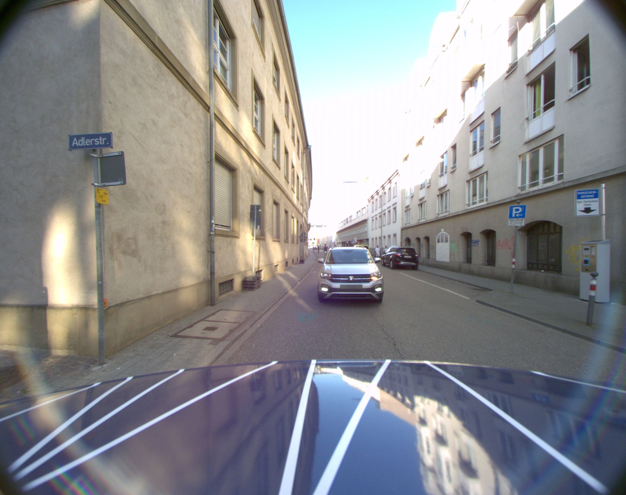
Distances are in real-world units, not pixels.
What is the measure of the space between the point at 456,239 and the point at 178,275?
14365 millimetres

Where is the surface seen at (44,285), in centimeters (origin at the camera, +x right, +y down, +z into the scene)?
(-372, 49, 303)

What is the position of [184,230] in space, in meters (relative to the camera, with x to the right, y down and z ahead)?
(-2.77, -0.42, 4.68)

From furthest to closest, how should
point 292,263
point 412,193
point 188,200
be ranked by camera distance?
point 412,193 → point 292,263 → point 188,200

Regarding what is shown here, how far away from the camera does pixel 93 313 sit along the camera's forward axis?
2.84m

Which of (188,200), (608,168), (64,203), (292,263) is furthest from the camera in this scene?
(292,263)

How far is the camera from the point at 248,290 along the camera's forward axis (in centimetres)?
747

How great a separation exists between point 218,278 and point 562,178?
36.8ft

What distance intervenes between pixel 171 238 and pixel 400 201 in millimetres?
23571

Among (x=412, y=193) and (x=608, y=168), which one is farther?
(x=412, y=193)

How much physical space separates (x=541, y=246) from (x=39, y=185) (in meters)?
13.5

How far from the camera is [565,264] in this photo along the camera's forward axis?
7073mm

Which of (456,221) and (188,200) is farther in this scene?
(456,221)

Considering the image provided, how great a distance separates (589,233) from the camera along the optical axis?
20.9ft

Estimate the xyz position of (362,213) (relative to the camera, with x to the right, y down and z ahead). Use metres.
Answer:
(9.61, -7.30, 44.14)

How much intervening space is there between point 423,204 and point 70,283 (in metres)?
20.0

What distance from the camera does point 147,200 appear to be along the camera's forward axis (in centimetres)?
377

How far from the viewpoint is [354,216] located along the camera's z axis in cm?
5067

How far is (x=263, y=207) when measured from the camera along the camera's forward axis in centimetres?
994

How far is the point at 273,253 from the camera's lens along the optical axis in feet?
38.3

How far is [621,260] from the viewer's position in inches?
225

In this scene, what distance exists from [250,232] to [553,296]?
10436 millimetres
